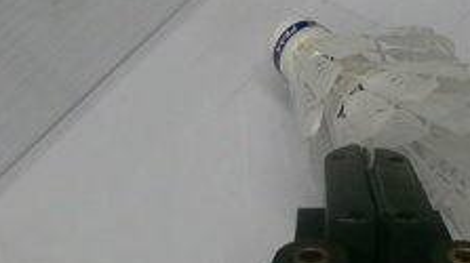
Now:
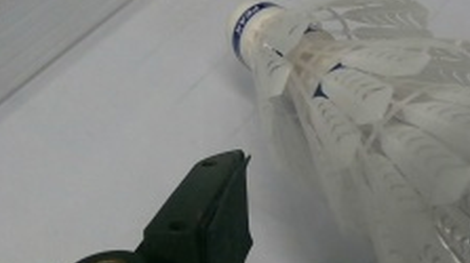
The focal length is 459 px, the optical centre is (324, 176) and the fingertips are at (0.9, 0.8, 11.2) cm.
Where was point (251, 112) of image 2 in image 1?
[287, 119]
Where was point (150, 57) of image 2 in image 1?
[198, 64]
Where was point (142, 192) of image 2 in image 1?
[194, 192]
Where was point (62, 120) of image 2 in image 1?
[124, 125]
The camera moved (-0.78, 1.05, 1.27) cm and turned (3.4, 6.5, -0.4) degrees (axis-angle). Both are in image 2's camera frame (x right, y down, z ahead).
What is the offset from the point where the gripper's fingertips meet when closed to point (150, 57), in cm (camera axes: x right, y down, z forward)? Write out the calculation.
Match in image 1: (198, 64)
Lens distortion: small
With the camera's turn undone = (198, 64) rotated by (-3.4, -6.5, 0.4) degrees = (143, 88)
Parallax in y = 88 − 57 = 31 px
Pixels from centre = 88 − 176 = -88 px
Depth = (focal length × move down − pixels from centre × move ahead) / parallax = (459 × 1.05 − (-88) × 1.27) / 31 = (481.95 − (-111.76)) / 31 = 593.71 / 31 = 19.2 cm
Right of the camera = (x − centre x) × depth / focal length = (150 − 324) × 19.2 / 459 = -7.3 cm
Down from the camera = (y − centre y) × depth / focal length = (57 − 176) × 19.2 / 459 = -5.0 cm
Offset = (right, down, depth) − fingertips = (-7.3, -5.0, 19.2) − (0.9, 0.8, 11.2) = (-8.2, -5.8, 8.0) cm
If I closed now, would that point be between the fingertips? no
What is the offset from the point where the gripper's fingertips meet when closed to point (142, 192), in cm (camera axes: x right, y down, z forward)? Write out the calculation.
Match in image 1: (194, 192)
Lens distortion: small
With the camera's turn undone = (194, 192) rotated by (-3.4, -6.5, 0.4) degrees = (135, 219)
Parallax in y = 219 − 192 = 27 px
Pixels from centre = 219 − 176 = 43 px
Depth = (focal length × move down − pixels from centre × move ahead) / parallax = (459 × 1.05 − 43 × 1.27) / 27 = (481.95 − 54.61) / 27 = 427.34 / 27 = 15.8 cm
Right of the camera = (x − centre x) × depth / focal length = (142 − 324) × 15.8 / 459 = -6.3 cm
Down from the camera = (y − centre y) × depth / focal length = (192 − 176) × 15.8 / 459 = 0.6 cm
Offset = (right, down, depth) − fingertips = (-6.3, 0.6, 15.8) − (0.9, 0.8, 11.2) = (-7.2, -0.2, 4.6) cm
If I closed now, would that point be between the fingertips? no
